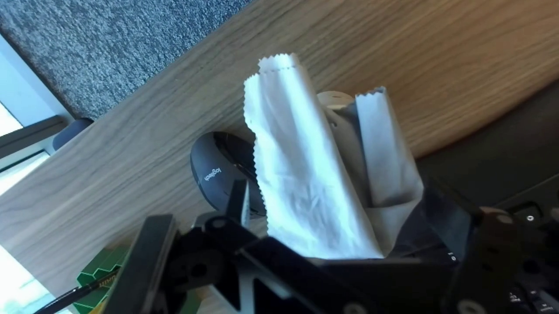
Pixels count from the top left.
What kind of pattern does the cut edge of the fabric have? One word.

Zigzag

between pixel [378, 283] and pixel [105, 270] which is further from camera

Pixel [105, 270] lies farther out.

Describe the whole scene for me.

A white cloth with zigzag edges lies folded on a wood-grain table, partly over a black Logitech mouse. Black gripper parts show along the bottom, with a green and yellow object at the lower left and some dark items at the lower right. Blue-grey carpet is visible past the table edge.

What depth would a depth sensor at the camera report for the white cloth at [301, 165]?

I'd say 18.1 centimetres.

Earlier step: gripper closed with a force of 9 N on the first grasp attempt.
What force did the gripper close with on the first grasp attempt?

9 N

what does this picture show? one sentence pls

A gripper camera view of a crumpled white cloth and a black computer mouse on a wooden table.

